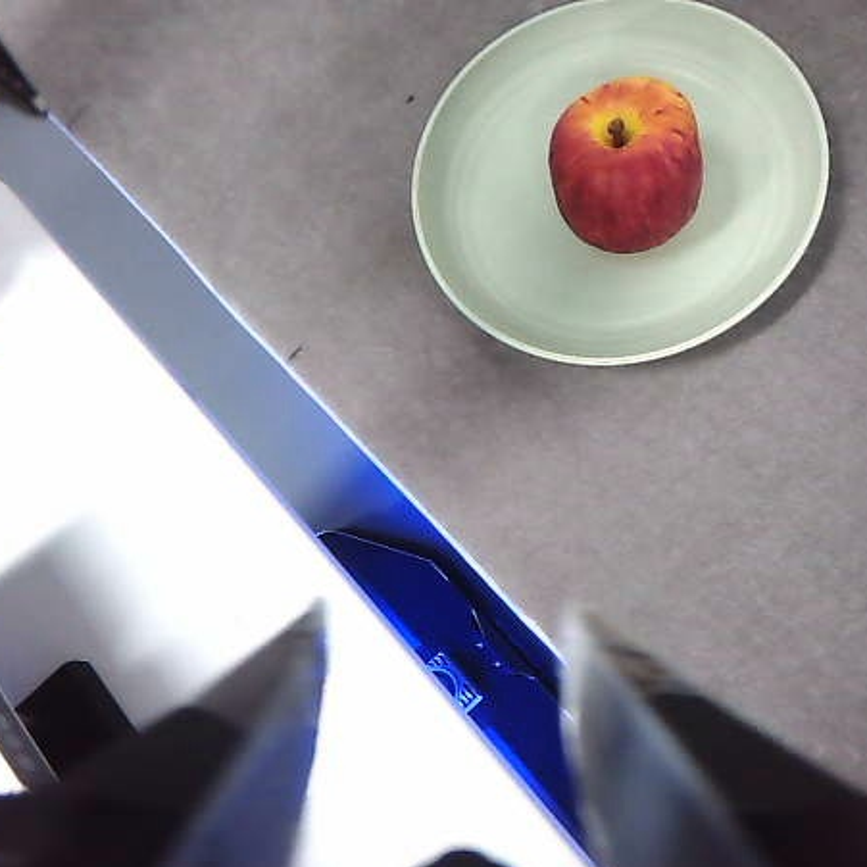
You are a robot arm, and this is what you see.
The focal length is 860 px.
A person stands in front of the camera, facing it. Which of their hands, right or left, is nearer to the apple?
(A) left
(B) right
A
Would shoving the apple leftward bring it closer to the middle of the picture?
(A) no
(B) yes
B
